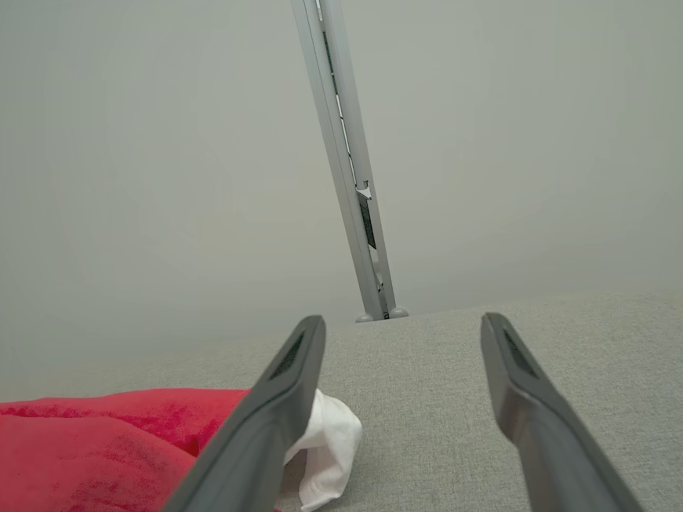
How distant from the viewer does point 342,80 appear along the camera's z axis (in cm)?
67.4

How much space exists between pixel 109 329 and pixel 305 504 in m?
0.797

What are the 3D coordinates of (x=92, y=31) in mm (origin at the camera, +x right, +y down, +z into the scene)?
(-396, -359, 701)

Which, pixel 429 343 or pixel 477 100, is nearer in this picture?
pixel 429 343

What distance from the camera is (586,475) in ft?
0.173

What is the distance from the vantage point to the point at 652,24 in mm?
562

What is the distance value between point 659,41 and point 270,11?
2.017 feet

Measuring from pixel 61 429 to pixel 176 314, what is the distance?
65.7cm

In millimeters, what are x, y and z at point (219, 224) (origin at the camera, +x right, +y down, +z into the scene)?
(-226, -57, 776)

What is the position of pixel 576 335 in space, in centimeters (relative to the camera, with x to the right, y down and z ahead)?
(23.2, 7.8, 35.1)

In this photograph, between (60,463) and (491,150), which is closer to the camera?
(60,463)

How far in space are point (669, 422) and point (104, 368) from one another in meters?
0.622

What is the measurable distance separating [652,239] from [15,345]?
4.446 feet

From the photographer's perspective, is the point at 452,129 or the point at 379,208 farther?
the point at 379,208

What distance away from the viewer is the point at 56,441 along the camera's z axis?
0.218 meters

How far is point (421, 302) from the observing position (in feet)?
2.564

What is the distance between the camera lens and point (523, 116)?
63.9cm

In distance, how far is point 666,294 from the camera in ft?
1.328

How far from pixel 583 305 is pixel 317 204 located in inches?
18.99

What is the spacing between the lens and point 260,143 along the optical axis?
2.361ft

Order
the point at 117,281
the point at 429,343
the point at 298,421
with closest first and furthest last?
the point at 298,421 → the point at 429,343 → the point at 117,281

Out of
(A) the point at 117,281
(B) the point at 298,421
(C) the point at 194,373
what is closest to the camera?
(B) the point at 298,421

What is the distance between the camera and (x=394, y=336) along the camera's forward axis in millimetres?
435
